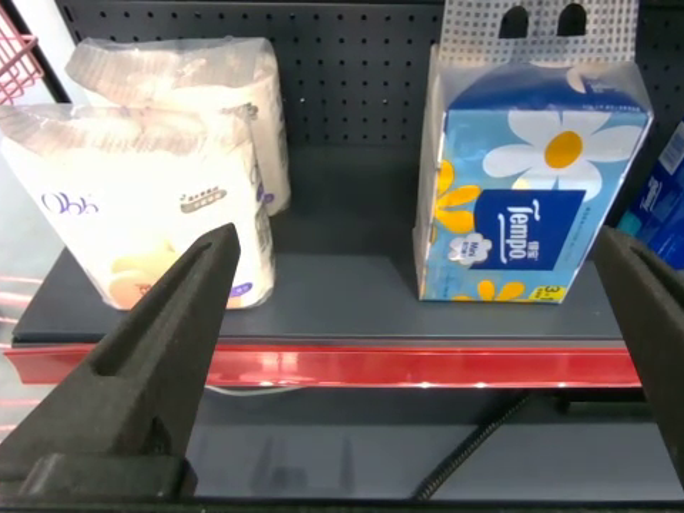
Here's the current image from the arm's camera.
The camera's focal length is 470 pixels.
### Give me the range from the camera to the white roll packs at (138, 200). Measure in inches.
13in.

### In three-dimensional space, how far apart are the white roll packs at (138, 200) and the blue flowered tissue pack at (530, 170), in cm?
27cm.

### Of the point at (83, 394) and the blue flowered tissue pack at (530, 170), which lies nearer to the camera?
The point at (83, 394).

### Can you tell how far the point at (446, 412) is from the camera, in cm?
72cm.

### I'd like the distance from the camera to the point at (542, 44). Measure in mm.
294mm.

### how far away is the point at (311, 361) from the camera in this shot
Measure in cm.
40cm.

